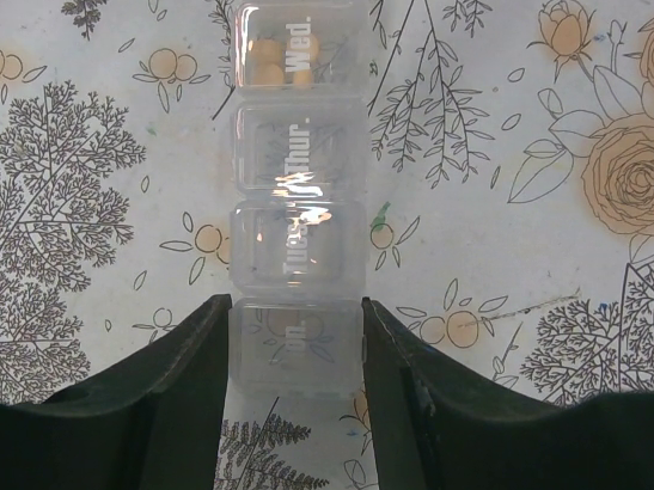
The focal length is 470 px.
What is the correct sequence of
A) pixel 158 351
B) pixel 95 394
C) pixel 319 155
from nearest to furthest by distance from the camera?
1. pixel 95 394
2. pixel 158 351
3. pixel 319 155

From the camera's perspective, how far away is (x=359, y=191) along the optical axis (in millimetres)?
149

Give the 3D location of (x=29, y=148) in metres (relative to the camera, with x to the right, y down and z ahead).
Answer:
(-0.102, -0.033, 0.154)

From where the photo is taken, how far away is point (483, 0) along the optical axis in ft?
0.516

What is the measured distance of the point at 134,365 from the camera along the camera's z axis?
88mm

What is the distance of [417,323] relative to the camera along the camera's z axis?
160mm

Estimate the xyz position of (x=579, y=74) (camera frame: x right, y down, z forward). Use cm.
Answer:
(8.3, -5.6, 15.9)

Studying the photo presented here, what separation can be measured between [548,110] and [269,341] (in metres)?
0.118

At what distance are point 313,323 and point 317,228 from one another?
2.8cm

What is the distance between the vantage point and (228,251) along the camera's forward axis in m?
0.157

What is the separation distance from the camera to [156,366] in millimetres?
87

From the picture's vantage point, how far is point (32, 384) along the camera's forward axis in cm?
15.7

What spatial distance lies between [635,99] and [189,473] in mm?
174

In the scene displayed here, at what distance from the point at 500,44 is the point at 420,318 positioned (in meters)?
0.094

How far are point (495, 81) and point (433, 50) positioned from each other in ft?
0.075

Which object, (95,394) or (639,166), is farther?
(639,166)

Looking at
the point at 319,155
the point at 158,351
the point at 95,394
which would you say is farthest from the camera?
the point at 319,155

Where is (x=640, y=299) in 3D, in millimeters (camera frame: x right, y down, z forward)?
(105, 18, 162)

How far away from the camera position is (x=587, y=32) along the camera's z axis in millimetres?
158

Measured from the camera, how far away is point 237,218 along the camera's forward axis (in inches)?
6.17

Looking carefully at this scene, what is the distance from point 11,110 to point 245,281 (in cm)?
10.0

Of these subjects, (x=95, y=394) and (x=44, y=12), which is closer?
(x=95, y=394)

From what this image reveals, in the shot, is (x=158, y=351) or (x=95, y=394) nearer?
(x=95, y=394)
